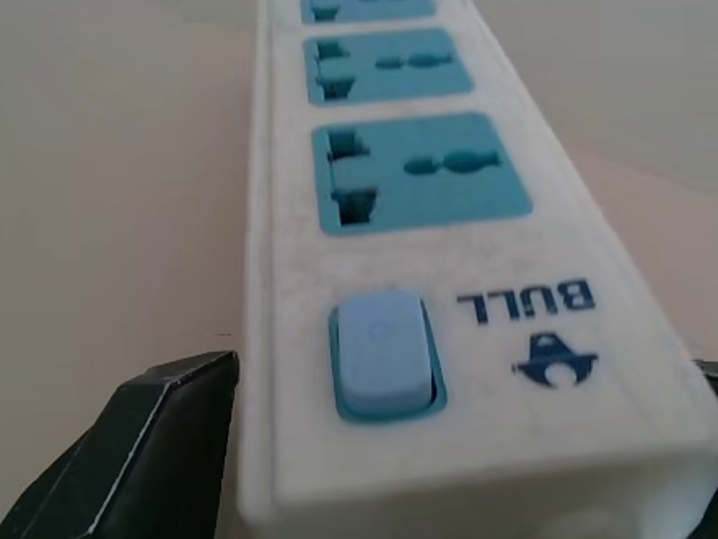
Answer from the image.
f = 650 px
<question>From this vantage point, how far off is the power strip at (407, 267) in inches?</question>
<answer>about 3.3 inches</answer>
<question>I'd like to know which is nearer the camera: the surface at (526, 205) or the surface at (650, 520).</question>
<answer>the surface at (650, 520)</answer>
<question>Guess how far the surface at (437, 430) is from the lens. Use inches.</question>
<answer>about 2.5 inches</answer>
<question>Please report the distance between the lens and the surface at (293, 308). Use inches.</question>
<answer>about 3.1 inches</answer>
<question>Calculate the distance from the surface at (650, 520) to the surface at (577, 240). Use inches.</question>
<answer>about 1.4 inches</answer>
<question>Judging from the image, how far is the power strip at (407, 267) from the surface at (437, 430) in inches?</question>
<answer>about 1.0 inches</answer>
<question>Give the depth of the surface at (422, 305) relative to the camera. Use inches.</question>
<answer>about 3.0 inches</answer>
